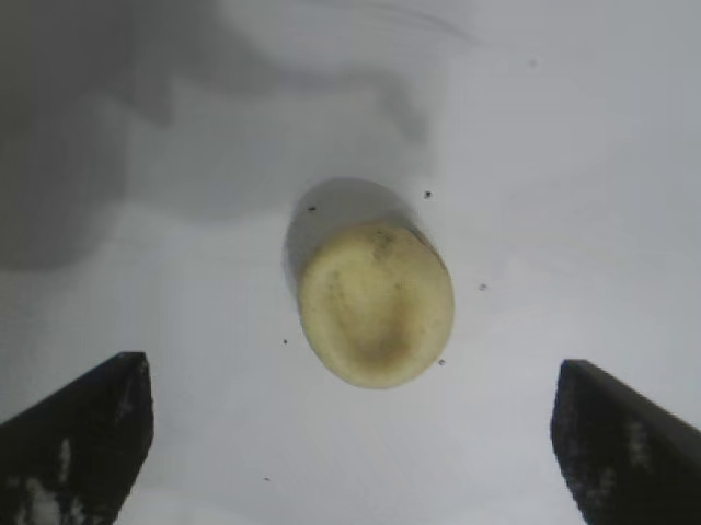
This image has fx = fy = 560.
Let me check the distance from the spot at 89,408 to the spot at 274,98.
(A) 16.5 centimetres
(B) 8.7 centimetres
A
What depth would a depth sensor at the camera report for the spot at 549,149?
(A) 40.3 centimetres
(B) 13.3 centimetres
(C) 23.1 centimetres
C
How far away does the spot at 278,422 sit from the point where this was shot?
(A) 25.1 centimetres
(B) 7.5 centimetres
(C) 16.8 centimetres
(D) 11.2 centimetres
A
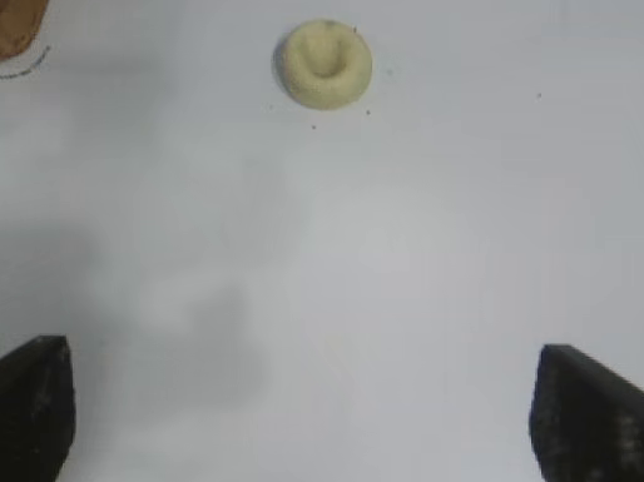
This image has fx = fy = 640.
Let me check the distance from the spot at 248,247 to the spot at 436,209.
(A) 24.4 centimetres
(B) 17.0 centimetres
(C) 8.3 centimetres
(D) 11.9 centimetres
D
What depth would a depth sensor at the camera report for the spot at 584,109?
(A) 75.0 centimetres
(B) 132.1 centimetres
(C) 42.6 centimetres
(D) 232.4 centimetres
C
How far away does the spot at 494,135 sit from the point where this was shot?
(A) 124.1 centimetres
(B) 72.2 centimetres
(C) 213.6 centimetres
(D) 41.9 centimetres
D
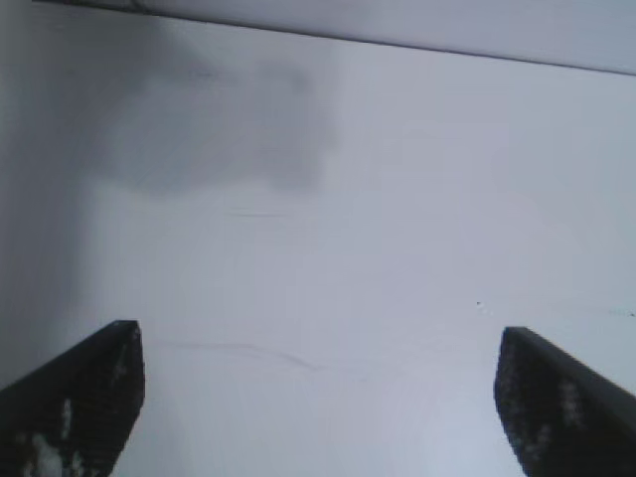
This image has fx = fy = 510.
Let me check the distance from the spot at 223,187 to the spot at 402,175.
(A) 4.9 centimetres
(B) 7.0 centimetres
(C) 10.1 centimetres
C
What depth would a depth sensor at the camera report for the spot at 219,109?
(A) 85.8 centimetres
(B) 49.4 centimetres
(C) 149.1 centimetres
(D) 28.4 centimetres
D
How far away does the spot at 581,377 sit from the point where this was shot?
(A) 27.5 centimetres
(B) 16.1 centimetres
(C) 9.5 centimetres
C
